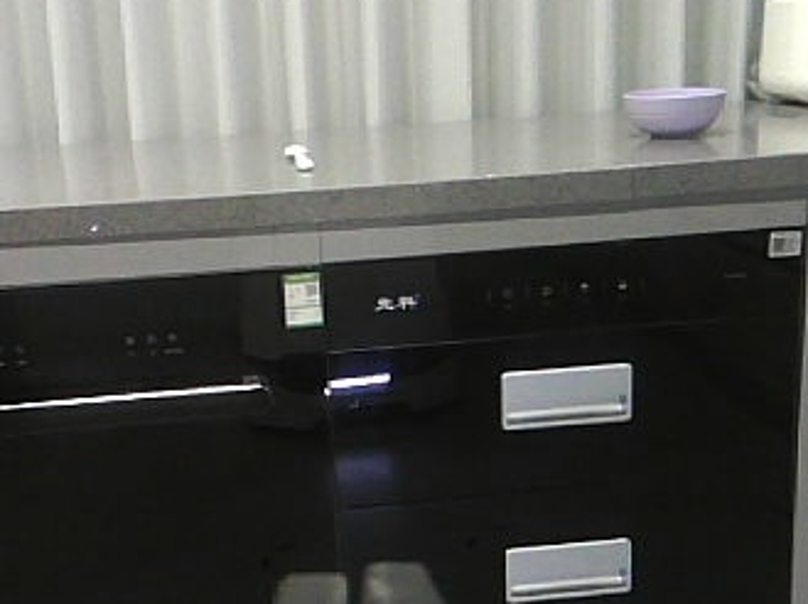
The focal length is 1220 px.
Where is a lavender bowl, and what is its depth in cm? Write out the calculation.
Position in the image: (659, 111)
Edges: (625, 111), (720, 111)
Size in the image = 720 − 625 = 95 px
Real size ≈ 12.9 cm
Distance from the camera = focal length × real size ÷ size in the image = 1220 × 12.9 ÷ 95 = 165.7 cm
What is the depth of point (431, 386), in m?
1.486
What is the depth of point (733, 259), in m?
1.441
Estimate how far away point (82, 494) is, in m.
1.474
